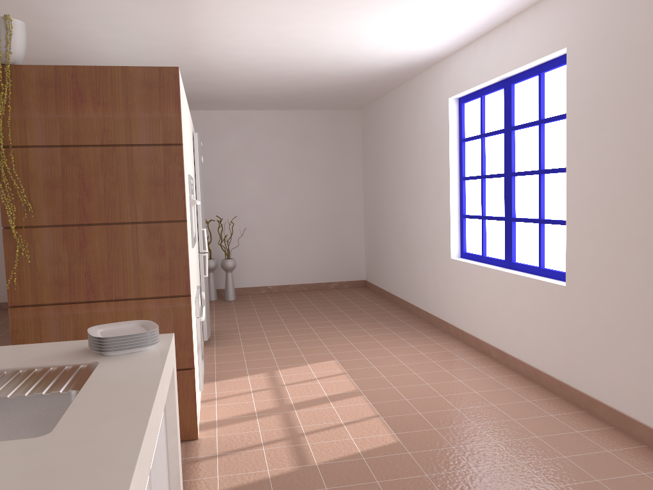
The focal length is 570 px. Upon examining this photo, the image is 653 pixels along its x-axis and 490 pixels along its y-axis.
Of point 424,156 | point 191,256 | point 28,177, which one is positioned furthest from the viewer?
point 424,156

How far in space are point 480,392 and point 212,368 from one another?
2026mm

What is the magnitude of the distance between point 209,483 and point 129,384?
126 cm

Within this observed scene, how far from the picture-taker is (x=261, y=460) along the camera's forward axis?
2.85m

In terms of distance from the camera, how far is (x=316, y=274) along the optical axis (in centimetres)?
800

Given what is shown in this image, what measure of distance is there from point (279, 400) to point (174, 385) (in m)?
1.67

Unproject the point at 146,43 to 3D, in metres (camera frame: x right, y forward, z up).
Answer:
(-1.36, 4.29, 1.52)

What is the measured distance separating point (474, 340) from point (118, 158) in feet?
10.5

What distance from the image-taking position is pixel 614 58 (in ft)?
9.81

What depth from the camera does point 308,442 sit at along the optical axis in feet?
9.95

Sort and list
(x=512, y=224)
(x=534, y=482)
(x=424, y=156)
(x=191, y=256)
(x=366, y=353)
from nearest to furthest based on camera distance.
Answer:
(x=534, y=482)
(x=191, y=256)
(x=512, y=224)
(x=366, y=353)
(x=424, y=156)

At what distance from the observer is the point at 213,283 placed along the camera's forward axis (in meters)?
7.43

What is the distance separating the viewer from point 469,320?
4.86 metres

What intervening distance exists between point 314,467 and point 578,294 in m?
1.85

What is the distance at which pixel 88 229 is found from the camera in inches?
115

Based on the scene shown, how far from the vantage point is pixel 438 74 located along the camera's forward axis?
5.26 metres

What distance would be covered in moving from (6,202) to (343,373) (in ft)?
8.16

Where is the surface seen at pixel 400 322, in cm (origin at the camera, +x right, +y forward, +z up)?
(76, 579, -79)

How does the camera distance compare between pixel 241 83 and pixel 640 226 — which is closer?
pixel 640 226

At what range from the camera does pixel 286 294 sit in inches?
304

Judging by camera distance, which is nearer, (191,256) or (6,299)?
(191,256)

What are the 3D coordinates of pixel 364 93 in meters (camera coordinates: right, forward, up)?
(0.45, 6.66, 1.78)

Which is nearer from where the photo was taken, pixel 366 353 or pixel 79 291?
pixel 79 291
